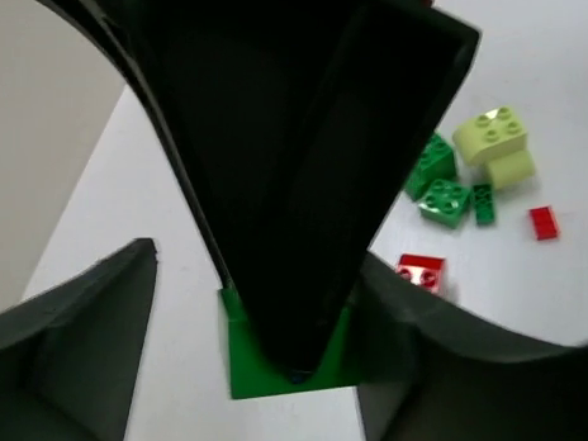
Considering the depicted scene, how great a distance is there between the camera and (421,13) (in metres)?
0.089

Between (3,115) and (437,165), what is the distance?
44.7cm

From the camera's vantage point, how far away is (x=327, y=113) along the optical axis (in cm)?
9.6

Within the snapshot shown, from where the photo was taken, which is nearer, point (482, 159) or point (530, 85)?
point (482, 159)

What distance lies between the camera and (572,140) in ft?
1.399

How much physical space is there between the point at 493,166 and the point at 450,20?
33.4 centimetres

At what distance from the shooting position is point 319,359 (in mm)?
112

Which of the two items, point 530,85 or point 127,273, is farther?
point 530,85

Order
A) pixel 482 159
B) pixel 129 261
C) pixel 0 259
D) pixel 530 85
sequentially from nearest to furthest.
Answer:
1. pixel 129 261
2. pixel 482 159
3. pixel 530 85
4. pixel 0 259

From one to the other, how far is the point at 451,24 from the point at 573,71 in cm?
44.0

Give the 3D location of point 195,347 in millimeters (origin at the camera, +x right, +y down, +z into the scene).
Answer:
(-90, 115, 451)

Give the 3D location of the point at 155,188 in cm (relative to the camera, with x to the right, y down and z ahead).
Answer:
(-16.0, -3.7, 56.3)

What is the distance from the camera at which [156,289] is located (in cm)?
49.5

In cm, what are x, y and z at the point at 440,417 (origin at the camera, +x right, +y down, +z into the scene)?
(1.9, 2.5, 6.6)

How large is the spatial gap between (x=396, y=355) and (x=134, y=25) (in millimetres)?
70

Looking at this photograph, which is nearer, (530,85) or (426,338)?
(426,338)

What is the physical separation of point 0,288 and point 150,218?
182 millimetres

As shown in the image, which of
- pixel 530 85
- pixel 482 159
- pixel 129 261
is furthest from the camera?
pixel 530 85

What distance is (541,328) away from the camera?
0.369 metres

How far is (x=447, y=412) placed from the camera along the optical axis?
2.49 inches

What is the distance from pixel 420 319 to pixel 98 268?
0.244 feet

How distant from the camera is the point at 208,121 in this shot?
0.093 m

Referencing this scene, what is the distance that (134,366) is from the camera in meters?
0.124
